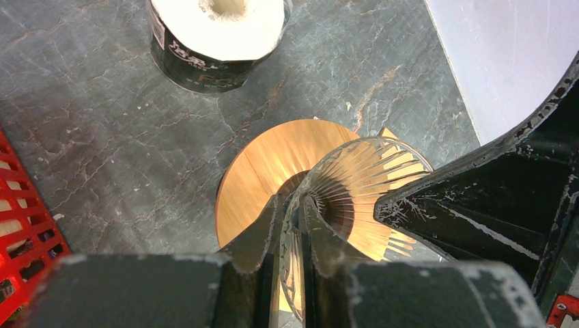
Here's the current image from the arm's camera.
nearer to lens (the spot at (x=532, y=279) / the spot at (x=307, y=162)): spot at (x=532, y=279)
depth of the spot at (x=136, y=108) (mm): 277
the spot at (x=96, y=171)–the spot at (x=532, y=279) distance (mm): 311
